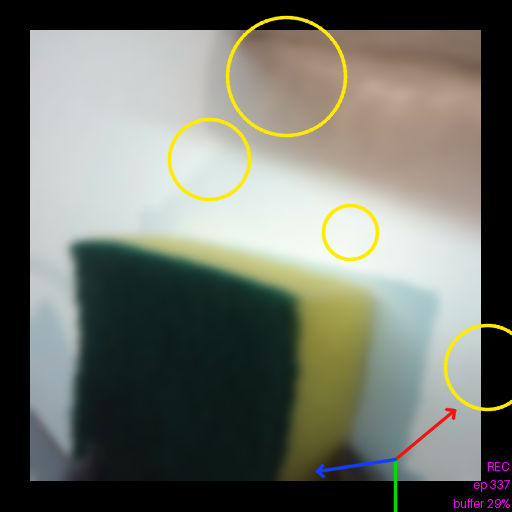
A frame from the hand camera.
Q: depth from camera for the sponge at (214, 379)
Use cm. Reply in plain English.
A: I'd say 8.8cm.
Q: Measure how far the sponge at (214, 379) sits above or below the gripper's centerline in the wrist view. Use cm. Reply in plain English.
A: You need 1.8cm up.
